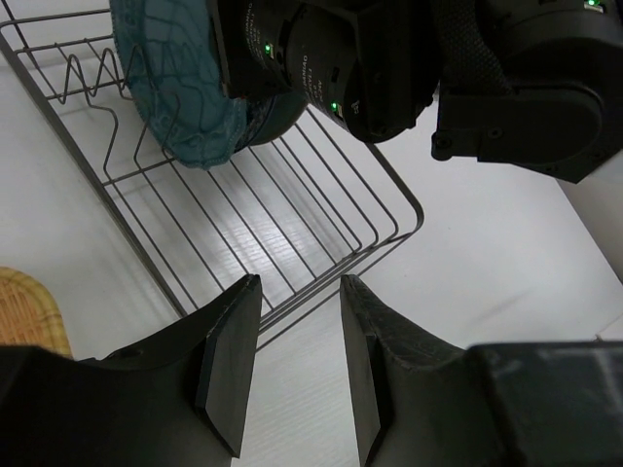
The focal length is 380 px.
How far is it from the teal plate @ (185, 117) over to the point at (482, 36)?
=> About 0.298 metres.
Could you check which is nearer to the camera, the point at (141, 113) or the point at (99, 301)?
=> The point at (99, 301).
Report the depth value at the point at (261, 409).
=> About 0.358 metres.
the teal plate @ (185, 117) or the point at (482, 36) nearer to camera
=> The point at (482, 36).
For the point at (203, 129) and the point at (178, 413), which is farther from the camera?
=> The point at (203, 129).
